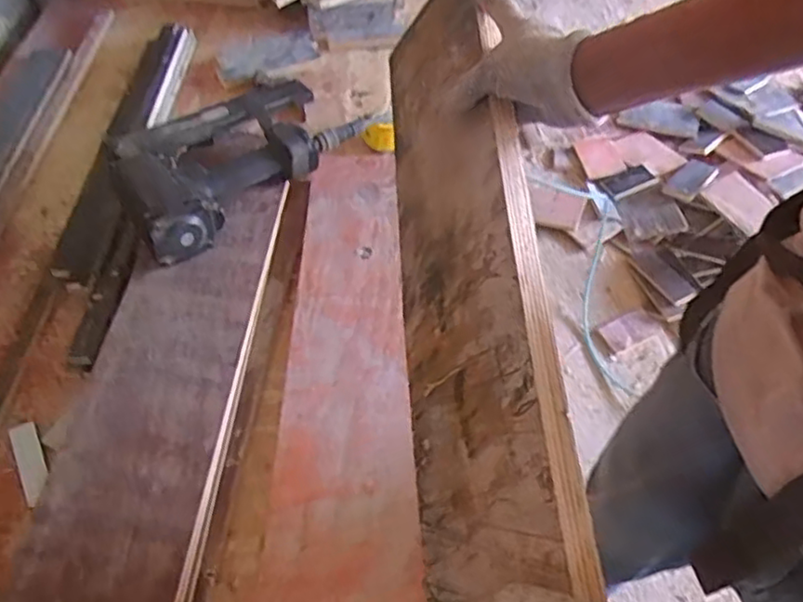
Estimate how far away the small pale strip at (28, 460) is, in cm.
70.8
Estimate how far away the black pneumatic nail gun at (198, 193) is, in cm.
86.9
